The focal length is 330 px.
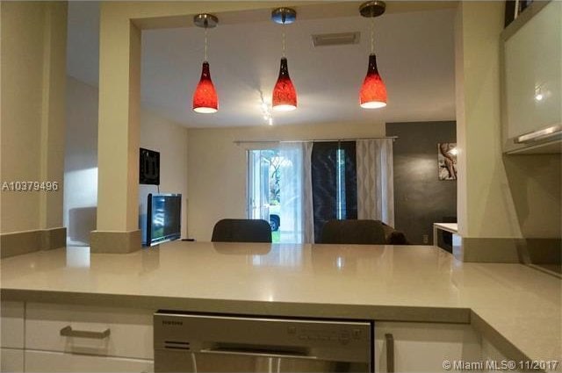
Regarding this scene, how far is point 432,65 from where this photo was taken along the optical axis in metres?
2.79

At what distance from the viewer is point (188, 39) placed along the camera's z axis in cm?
229

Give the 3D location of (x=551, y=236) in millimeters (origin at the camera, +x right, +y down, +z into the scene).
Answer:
(988, 183, 1190)

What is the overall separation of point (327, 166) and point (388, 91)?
1927mm

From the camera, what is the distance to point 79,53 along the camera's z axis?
8.36 feet

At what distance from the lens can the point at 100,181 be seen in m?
1.48

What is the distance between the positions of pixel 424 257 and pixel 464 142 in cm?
48

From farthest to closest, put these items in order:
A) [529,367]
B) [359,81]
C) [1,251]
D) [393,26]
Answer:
[359,81], [393,26], [1,251], [529,367]

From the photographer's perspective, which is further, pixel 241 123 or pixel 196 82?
pixel 241 123

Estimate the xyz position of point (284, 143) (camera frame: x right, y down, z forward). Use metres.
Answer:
(0.06, -0.71, 5.36)

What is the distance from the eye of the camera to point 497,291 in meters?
0.85

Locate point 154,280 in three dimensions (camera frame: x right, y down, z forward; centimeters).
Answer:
(-37, 28, 97)

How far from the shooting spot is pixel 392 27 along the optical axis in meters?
2.15

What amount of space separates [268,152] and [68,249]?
13.5 feet

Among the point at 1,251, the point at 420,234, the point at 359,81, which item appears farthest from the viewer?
the point at 420,234

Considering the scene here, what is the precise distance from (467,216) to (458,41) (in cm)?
71

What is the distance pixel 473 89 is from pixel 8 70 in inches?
73.9

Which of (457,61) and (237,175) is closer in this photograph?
(457,61)

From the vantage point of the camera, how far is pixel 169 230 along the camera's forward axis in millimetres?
4160

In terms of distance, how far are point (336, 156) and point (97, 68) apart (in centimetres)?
353

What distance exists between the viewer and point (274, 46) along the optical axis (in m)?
2.40

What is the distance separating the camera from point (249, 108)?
13.9 feet

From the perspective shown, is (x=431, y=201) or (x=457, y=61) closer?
(x=457, y=61)
